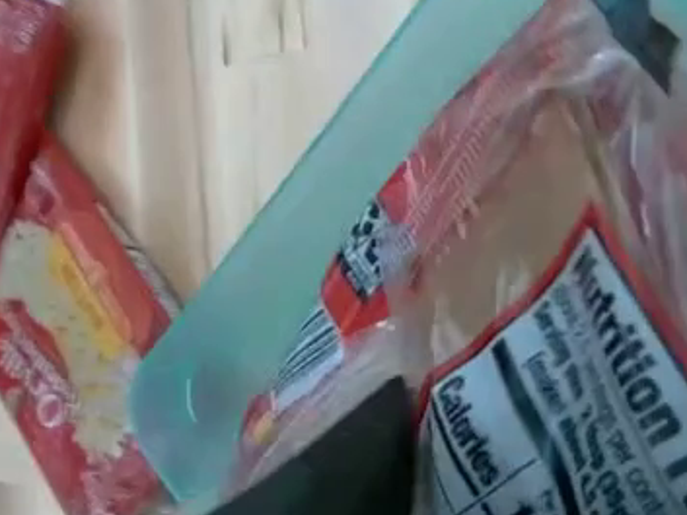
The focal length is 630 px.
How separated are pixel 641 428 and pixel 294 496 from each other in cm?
3.7

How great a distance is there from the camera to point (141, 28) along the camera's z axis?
25.9 centimetres

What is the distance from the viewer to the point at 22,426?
297mm

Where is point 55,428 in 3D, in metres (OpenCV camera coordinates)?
(-0.120, 0.073, 0.285)

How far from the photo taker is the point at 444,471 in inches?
3.11

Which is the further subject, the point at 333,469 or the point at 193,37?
the point at 193,37

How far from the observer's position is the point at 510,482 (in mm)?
71

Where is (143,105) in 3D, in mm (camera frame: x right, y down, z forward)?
(-74, -57, 258)

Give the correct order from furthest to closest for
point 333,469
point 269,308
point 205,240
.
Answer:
point 205,240 → point 269,308 → point 333,469

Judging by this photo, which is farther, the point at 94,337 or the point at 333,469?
the point at 94,337

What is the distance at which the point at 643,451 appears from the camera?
0.198 feet

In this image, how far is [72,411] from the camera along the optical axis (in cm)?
28.0

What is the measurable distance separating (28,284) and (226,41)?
14.1cm

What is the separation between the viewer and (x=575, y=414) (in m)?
0.067

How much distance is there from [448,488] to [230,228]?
170mm

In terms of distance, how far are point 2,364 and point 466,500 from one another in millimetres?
282

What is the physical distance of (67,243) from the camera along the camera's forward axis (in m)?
0.280

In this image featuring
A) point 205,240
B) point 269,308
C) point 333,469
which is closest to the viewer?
point 333,469

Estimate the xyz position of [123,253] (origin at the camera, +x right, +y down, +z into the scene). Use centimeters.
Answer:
(-8.4, -0.1, 26.3)

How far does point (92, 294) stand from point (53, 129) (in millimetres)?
72

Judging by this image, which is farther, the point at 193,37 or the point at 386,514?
the point at 193,37

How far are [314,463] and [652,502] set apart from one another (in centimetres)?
3.7

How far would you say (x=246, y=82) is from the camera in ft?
0.761
